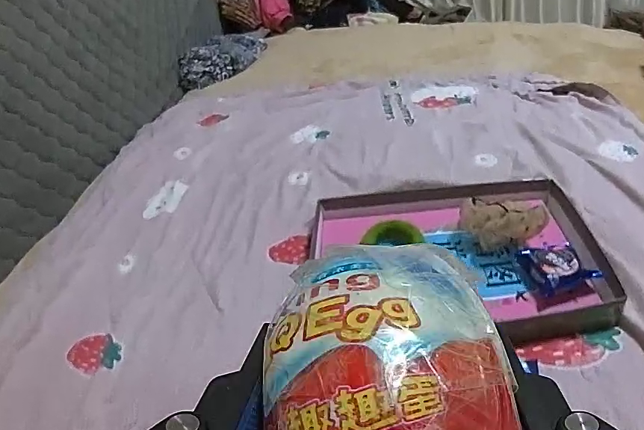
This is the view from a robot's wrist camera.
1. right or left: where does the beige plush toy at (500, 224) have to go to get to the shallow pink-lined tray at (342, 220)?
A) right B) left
B
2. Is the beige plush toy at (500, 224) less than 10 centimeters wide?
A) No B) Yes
B
